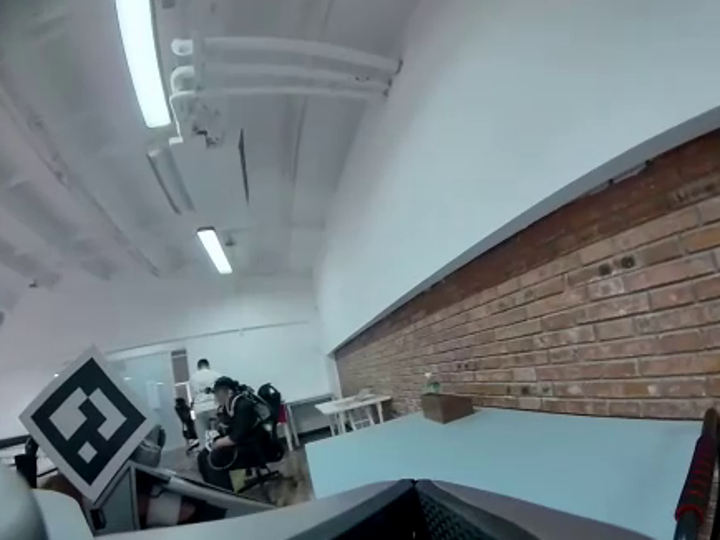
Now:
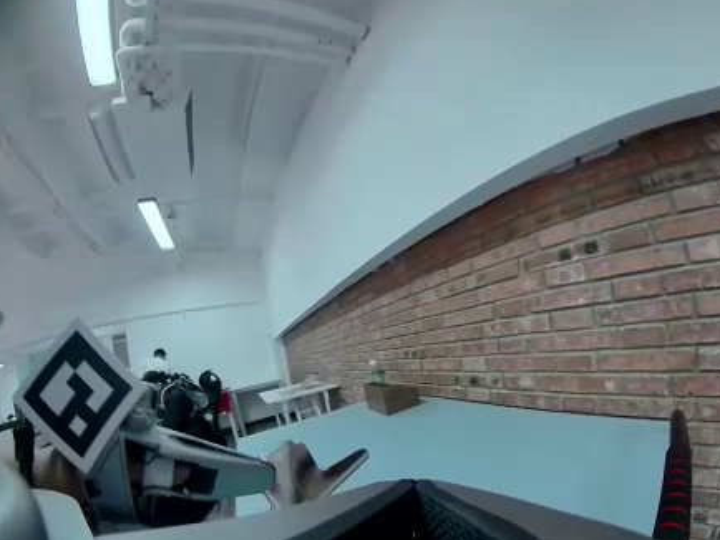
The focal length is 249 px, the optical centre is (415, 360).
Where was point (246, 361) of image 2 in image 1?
[301, 376]
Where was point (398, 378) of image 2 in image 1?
[452, 389]
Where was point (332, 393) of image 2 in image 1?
[385, 405]
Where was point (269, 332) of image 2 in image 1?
[323, 348]
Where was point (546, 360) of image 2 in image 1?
[593, 368]
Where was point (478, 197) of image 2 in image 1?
[522, 221]
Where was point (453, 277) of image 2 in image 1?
[502, 294]
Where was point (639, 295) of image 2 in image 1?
[674, 304]
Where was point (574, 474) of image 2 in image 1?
[619, 468]
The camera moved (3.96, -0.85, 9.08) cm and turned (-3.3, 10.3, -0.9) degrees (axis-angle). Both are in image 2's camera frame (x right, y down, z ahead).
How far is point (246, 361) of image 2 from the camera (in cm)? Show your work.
Same point in image 1: (301, 376)
Lens distortion: too large to triangulate
Estimated depth: about 368.2 cm
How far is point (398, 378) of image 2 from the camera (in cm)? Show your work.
Same point in image 1: (452, 389)
Lens distortion: small
With the camera's turn undone = (452, 389) rotated by (3.3, -10.3, 0.9) degrees = (407, 375)
Shift in x = 407 - 398 = 9 px, too small to triangulate
Estimated depth: about 129.8 cm
